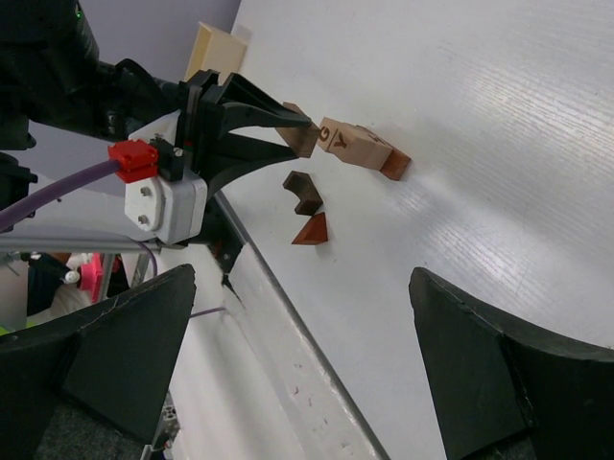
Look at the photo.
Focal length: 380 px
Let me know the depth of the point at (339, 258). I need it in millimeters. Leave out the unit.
492
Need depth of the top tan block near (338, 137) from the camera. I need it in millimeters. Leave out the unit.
393
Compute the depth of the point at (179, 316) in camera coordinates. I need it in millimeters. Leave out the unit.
135
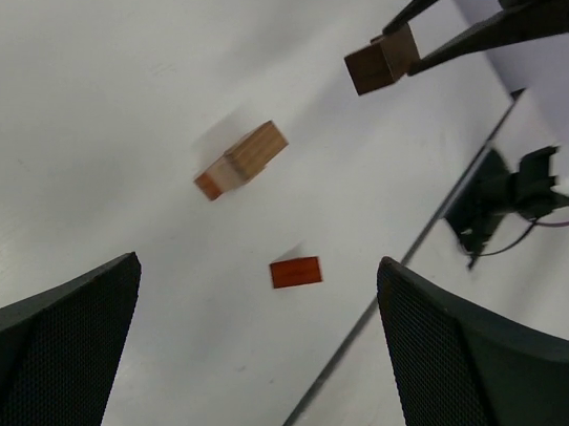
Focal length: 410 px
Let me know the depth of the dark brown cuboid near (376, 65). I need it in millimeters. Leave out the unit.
280
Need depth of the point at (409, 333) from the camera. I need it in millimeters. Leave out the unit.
112
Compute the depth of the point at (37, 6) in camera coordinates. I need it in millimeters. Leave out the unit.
383
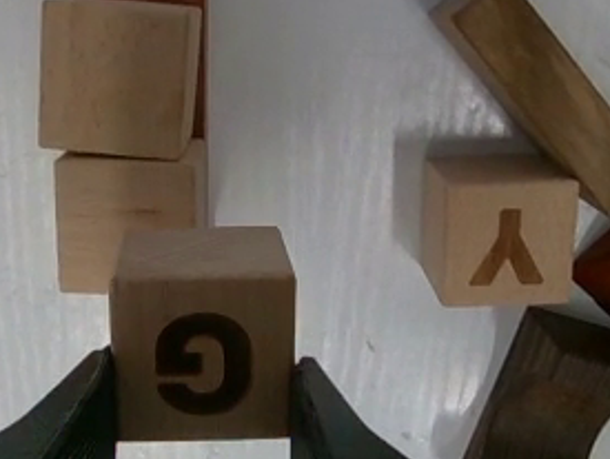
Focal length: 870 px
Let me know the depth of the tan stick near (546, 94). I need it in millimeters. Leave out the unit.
192
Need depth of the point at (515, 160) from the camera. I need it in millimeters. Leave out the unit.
217
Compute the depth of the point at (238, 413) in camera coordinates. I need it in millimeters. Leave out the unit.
141
